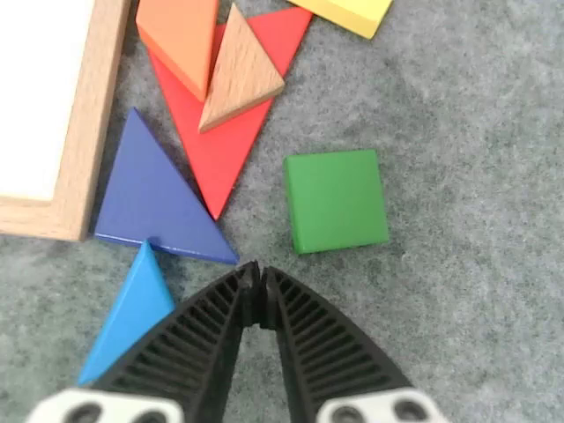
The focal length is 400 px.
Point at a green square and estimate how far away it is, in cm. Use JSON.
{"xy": [335, 199], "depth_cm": 13.9}
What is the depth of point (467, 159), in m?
0.16
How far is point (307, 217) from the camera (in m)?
0.14
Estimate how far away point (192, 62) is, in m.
0.14
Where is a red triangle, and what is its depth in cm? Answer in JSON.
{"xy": [221, 145], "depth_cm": 14.0}
